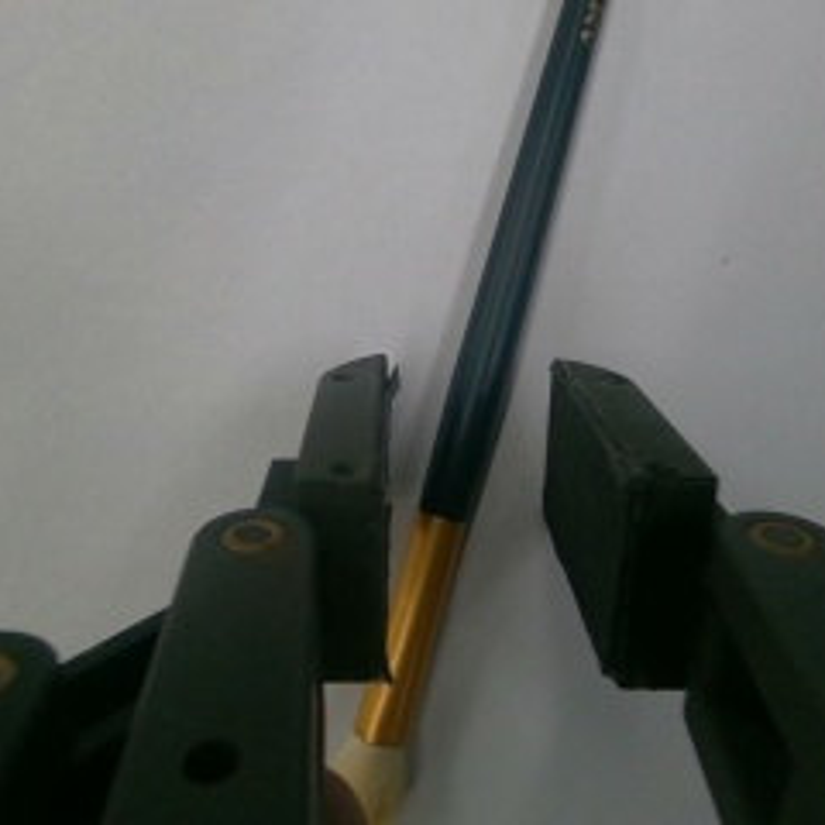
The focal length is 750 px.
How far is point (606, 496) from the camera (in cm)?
7.7
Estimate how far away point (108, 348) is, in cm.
11.9
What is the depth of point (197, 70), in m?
0.117
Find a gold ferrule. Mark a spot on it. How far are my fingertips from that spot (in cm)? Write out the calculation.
Where the fingertips would meet: pixel (461, 425), depth ≈ 11.2 cm
Gold ferrule: pixel (438, 537), depth ≈ 11.2 cm
Forward = object depth - fingertip depth = 11.2 - 11.2 = 0.0 cm
Right of the fingertips ≈ -0.3 cm
Down from the fingertips ≈ 1.7 cm
Straight-line distance = √(forward² + right² + down²) = √(0.0² + (-0.3)² + 1.7²) = 1.7 cm
